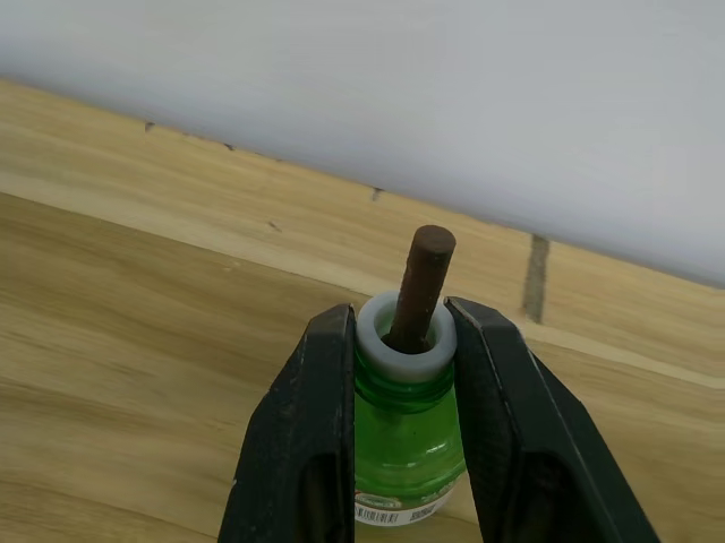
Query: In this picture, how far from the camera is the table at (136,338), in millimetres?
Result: Looks like 153 mm.
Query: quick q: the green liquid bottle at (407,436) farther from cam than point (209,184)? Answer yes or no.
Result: no
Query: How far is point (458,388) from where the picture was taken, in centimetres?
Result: 8.5 cm, roughly.
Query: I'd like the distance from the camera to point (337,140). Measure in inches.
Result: It's about 9.6 in away.
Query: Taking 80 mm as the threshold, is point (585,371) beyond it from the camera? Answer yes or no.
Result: yes
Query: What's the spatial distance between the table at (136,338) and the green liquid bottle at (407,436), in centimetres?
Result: Approximately 10.8 cm.
